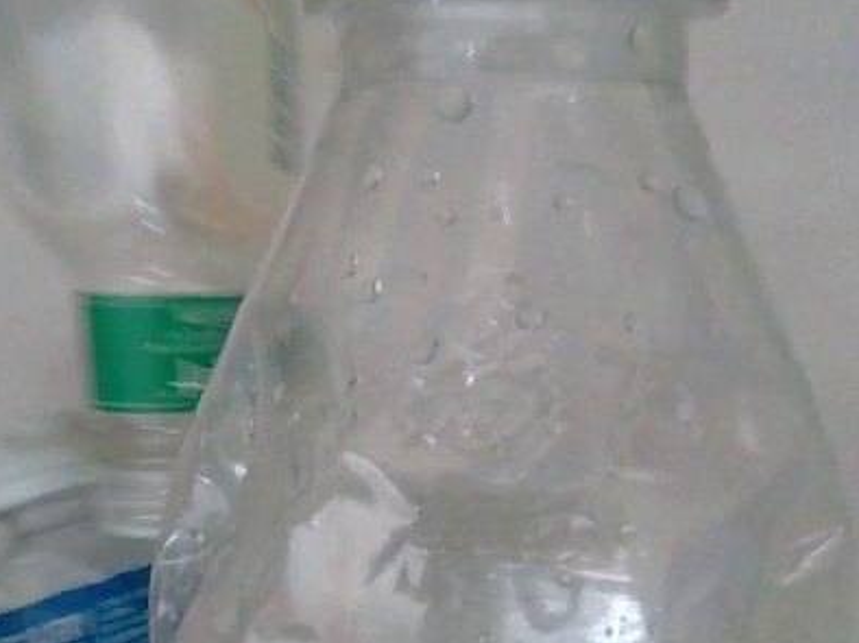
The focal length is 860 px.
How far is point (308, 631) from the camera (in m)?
0.068
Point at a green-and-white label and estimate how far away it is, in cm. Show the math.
Pixel: (153, 345)
Endpoints: (90, 354), (219, 354)
Size in the image = 219 − 90 = 129 px
Physical size ≈ 2.9 cm
Distance from the camera = focal length × physical size ÷ size in the image = 860 × 2.9 ÷ 129 = 19.3 cm
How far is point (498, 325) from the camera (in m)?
0.077
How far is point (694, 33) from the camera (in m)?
0.199
